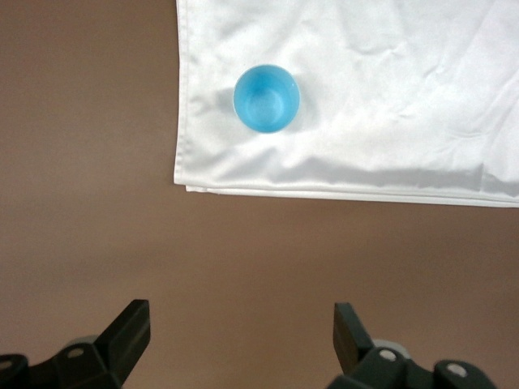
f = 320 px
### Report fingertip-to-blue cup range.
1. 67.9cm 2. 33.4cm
2. 33.4cm

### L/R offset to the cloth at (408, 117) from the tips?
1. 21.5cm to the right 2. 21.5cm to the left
1. 21.5cm to the right

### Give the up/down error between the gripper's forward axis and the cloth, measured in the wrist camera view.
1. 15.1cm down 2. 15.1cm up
2. 15.1cm up

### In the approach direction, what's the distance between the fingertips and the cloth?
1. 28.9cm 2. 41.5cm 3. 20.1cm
1. 28.9cm

